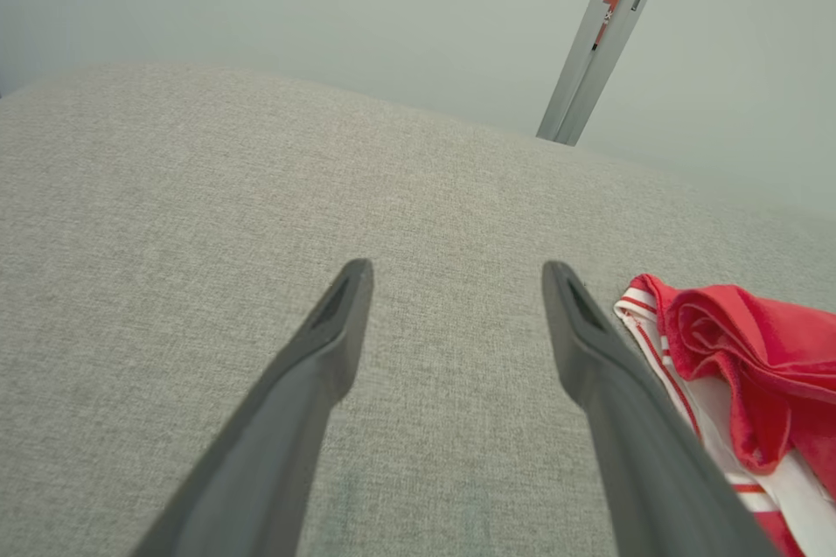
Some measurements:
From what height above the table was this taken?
17.6 cm
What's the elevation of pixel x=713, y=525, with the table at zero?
12.2 cm
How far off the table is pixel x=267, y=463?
10.8 cm
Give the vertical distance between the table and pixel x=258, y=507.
10.8 cm
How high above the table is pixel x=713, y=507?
12.2 cm
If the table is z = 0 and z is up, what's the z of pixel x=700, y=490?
12.2 cm
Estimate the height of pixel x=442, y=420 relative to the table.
0.0 cm
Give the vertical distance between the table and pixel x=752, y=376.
3.9 cm
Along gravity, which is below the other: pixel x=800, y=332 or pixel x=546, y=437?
Pixel x=546, y=437
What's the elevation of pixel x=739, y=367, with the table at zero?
3.9 cm
